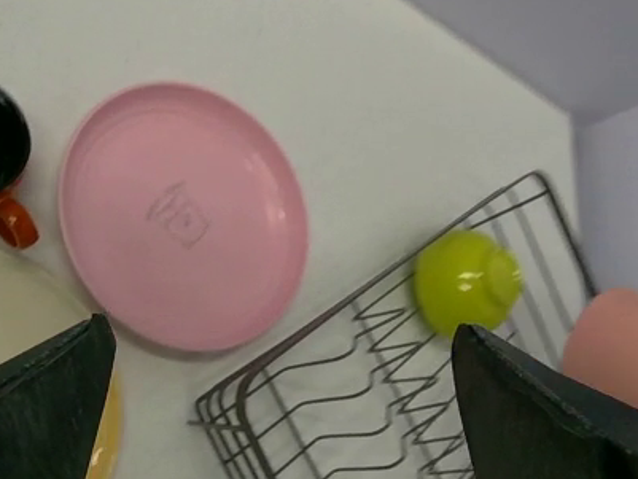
For this image, determine the depth of the spot at pixel (231, 280). 477 mm.
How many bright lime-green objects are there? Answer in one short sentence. There is one lime-green object.
What depth does the camera see the pink plate seen at (182, 217) at? 466 mm.
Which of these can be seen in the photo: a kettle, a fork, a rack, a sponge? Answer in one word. Rack
From the camera, how far is the spot at pixel (66, 105)? 432 mm.
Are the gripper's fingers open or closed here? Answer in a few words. They are open.
How much distance separates the camera from the spot at pixel (142, 425)? 413 mm.
